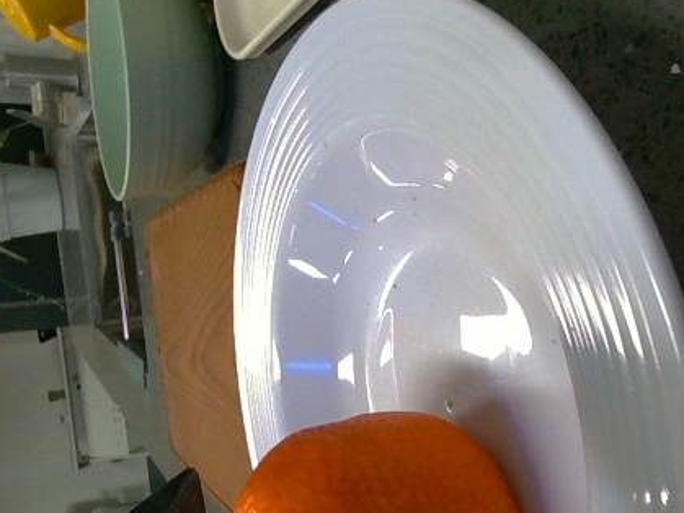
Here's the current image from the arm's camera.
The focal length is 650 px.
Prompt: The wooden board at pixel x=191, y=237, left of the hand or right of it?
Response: left

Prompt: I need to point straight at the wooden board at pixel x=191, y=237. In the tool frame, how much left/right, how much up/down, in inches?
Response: 5.7 to the left, 3.2 down

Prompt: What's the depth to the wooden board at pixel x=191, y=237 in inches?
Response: 16.3

